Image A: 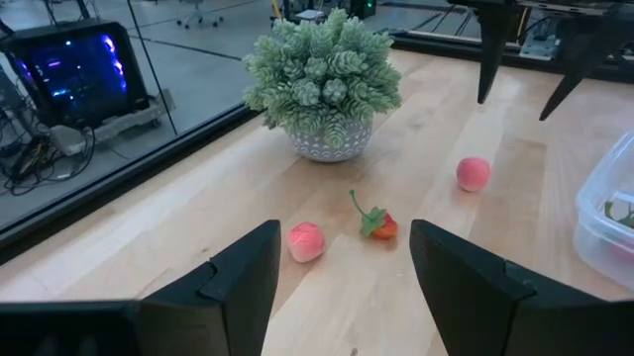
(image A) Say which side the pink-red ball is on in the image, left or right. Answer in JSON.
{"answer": "right"}
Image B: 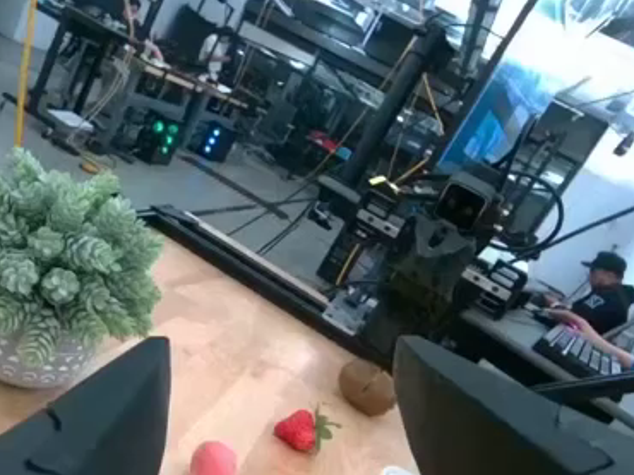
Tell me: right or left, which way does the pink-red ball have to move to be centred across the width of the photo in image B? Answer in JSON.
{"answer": "right"}
